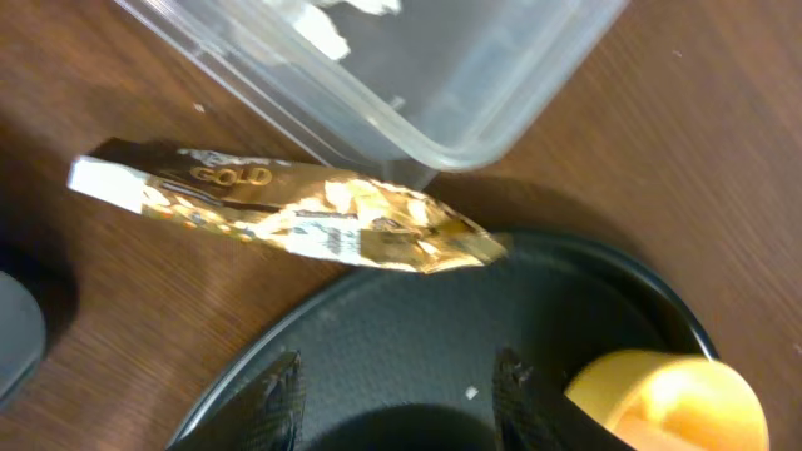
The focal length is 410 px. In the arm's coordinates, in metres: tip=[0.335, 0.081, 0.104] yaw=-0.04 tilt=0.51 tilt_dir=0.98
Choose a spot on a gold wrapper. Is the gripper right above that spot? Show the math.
Gold wrapper: at (313, 219)
Spot straight below the gripper: (338, 290)
Offset right in the picture: about -0.014 m
Offset up in the picture: about 0.034 m
Picture right, in the arm's axes = (cos(yaw), sin(yaw)) = (cos(-0.04), sin(-0.04)) = (0.999, -0.040)
Picture up, in the arm's axes = (-sin(yaw), cos(yaw)) = (0.040, 0.999)
Move = offset right * picture right + offset up * picture up = -0.014 * (0.999, -0.040) + 0.034 * (0.040, 0.999) = (-0.013, 0.035) m
New position = tip + move = (0.335, 0.081) + (-0.013, 0.035) = (0.322, 0.116) m
Distance to move = sqrt((-0.013)^2 + 0.035^2) = 0.037 m
Lined up (within 0.02 m)? 0.037 >= 0.02, so no
